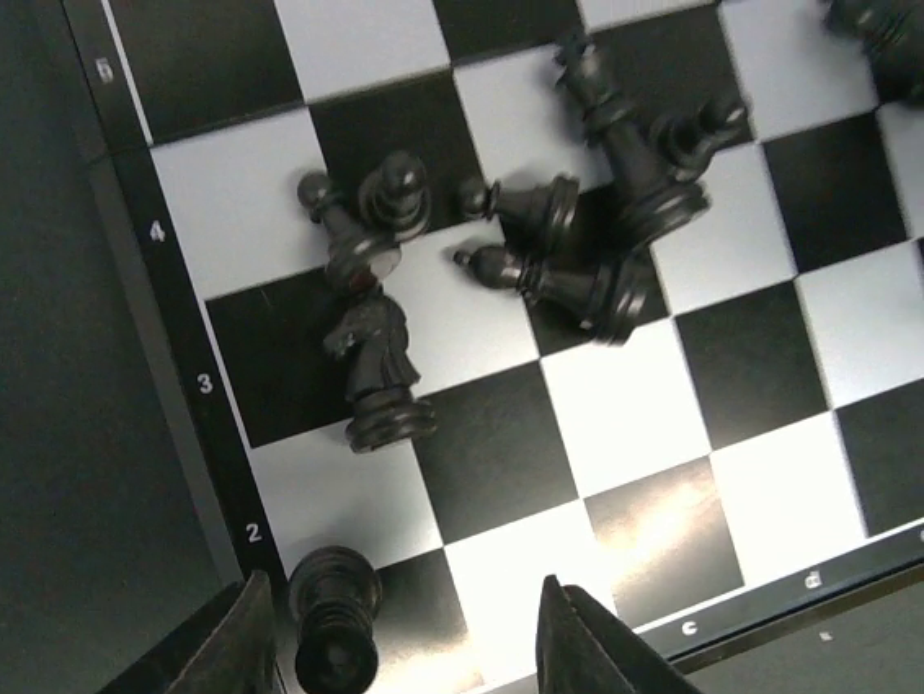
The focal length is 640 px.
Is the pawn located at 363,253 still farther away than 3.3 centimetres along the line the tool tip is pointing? Yes
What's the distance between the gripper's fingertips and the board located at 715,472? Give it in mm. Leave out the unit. 84
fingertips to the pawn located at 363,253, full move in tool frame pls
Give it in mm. left by 9, up by 44 and forward by 47
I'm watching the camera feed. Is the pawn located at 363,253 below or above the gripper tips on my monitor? Above
